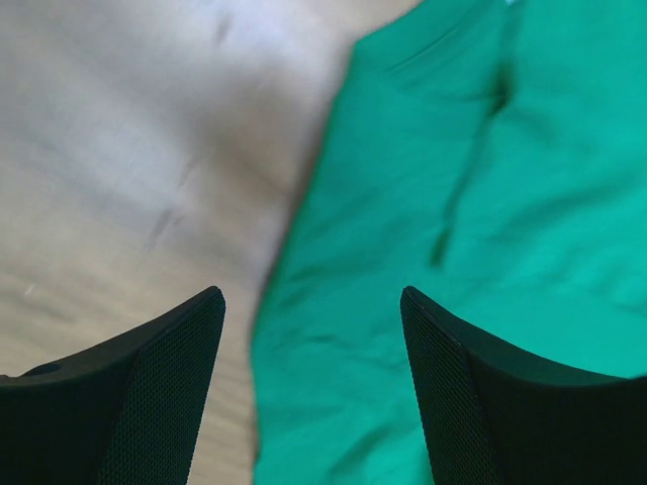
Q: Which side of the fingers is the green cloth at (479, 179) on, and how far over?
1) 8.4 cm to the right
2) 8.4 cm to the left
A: 1
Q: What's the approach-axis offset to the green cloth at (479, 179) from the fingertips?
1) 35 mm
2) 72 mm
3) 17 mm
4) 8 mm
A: 2
